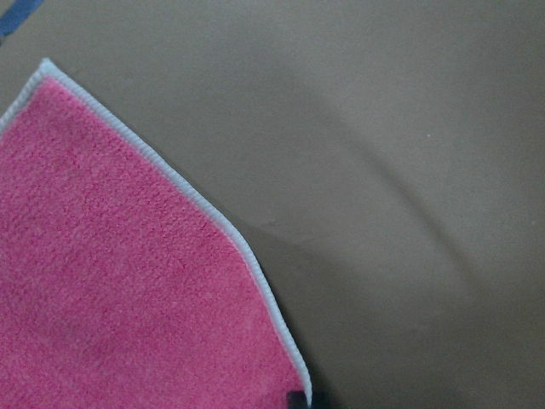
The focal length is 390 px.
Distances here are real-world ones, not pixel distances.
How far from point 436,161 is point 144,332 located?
0.176 m

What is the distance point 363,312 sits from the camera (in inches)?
8.07

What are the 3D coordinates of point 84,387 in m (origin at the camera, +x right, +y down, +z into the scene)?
(-0.105, 0.102, 0.217)

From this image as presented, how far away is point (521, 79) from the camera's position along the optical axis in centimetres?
18.9

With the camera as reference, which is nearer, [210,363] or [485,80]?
[485,80]

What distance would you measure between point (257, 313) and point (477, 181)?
12.9 cm

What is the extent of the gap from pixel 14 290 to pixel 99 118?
0.106m

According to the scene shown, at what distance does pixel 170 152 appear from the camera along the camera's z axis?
20.3 centimetres

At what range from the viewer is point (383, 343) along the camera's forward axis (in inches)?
8.10

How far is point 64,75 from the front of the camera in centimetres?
20.2

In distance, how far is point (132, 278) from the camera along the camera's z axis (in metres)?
0.209

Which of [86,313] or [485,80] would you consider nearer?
[485,80]

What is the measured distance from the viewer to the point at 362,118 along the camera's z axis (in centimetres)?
19.6

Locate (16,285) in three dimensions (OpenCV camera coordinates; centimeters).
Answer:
(-14.0, 4.5, 21.3)

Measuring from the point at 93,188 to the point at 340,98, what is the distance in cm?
13.5

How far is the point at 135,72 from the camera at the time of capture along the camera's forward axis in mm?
201

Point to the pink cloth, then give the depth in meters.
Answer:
[128, 282], 0.209 meters
